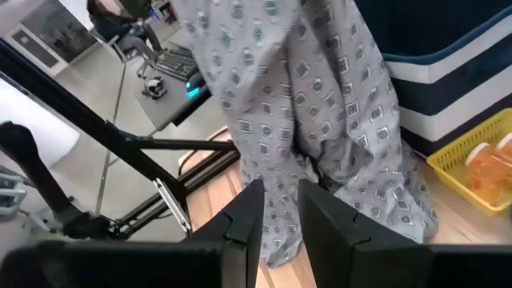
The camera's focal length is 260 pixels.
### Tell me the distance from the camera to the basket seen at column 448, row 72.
Roughly 0.304 m.

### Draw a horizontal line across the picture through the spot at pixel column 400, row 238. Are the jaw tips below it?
No.

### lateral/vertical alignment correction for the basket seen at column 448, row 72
Right 0.216 m, up 0.029 m.

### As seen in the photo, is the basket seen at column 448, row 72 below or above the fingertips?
Above.

